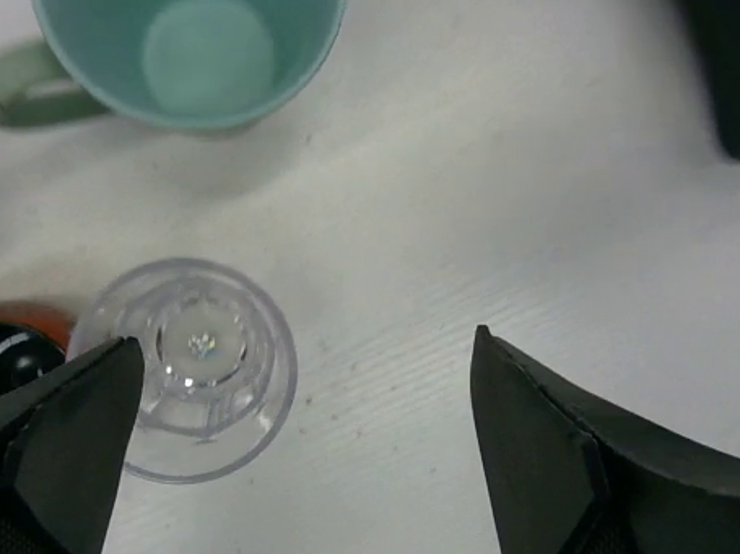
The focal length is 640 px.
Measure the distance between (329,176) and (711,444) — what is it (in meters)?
0.261

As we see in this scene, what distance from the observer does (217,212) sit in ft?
1.029

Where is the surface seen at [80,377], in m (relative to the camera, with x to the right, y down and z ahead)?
(-0.054, 0.019, 0.114)

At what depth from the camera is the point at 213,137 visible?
0.312 meters

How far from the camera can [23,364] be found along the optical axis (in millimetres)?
292

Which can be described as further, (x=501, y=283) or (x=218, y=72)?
(x=501, y=283)

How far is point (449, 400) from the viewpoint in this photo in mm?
337

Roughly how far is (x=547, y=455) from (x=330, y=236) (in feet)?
0.753

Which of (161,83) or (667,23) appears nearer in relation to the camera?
(161,83)

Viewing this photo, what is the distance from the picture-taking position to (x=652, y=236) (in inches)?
13.96

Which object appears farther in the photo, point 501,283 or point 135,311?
point 501,283

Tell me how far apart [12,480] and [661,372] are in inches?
13.56

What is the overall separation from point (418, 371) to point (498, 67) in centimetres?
16.5

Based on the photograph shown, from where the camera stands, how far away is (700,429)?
0.362 metres

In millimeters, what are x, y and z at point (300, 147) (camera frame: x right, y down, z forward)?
(-36, -66, 320)

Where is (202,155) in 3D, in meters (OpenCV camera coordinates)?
(-0.084, -0.061, 0.312)

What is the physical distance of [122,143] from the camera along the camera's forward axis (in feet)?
1.000

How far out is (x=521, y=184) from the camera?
341mm

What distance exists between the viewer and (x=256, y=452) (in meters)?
0.320

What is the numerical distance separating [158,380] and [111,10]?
0.562 ft

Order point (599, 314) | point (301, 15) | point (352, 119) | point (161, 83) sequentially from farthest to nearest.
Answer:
point (599, 314) → point (352, 119) → point (161, 83) → point (301, 15)

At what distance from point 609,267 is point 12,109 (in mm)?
297

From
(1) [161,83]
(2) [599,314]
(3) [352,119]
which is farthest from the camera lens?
(2) [599,314]
